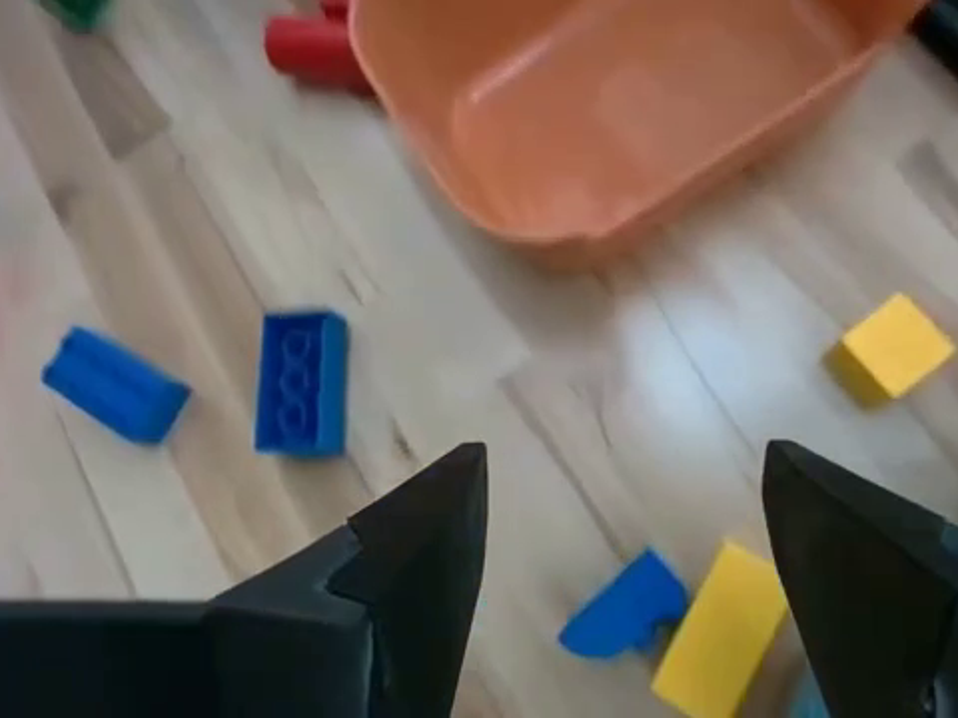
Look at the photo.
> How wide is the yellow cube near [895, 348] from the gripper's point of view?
3.0 cm
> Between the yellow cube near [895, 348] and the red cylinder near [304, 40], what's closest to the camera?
the yellow cube
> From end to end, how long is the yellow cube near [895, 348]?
4.2 cm
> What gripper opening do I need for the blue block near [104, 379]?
3.3 cm
